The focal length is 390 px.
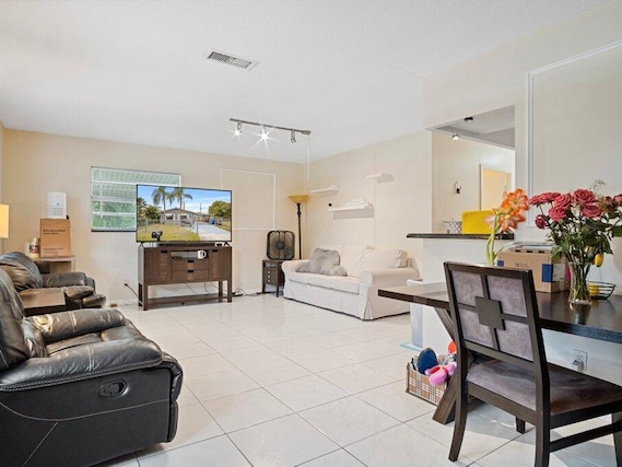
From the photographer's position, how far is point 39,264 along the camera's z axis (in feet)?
15.4

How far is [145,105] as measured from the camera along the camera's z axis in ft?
13.3

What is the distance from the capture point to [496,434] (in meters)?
2.07

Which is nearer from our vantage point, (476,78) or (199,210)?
(476,78)

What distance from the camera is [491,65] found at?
292 centimetres

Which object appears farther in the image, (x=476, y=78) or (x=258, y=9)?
(x=476, y=78)

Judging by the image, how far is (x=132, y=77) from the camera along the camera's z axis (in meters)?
3.32

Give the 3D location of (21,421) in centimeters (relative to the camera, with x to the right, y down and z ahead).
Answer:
(-114, 74, 151)

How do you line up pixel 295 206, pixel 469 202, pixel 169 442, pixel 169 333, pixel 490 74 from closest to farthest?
pixel 169 442 → pixel 490 74 → pixel 169 333 → pixel 469 202 → pixel 295 206

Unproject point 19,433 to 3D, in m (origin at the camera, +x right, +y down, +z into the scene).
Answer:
(-1.15, 0.79, 1.51)

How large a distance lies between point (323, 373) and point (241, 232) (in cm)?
415

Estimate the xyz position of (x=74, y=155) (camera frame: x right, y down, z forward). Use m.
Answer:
(-3.32, -1.09, 5.40)

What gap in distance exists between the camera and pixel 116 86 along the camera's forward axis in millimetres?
3541

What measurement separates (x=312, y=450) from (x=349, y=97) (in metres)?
3.13

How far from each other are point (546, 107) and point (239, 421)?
2.77 meters

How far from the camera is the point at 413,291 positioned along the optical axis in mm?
2215

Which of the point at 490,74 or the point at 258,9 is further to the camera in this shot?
the point at 490,74

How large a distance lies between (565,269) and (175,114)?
3.99 m

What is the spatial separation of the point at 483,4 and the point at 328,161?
181 inches

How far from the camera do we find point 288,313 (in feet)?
17.0

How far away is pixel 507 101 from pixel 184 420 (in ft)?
9.91

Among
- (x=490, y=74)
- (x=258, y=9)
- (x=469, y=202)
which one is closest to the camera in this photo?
(x=258, y=9)

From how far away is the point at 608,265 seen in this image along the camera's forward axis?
2.27 m
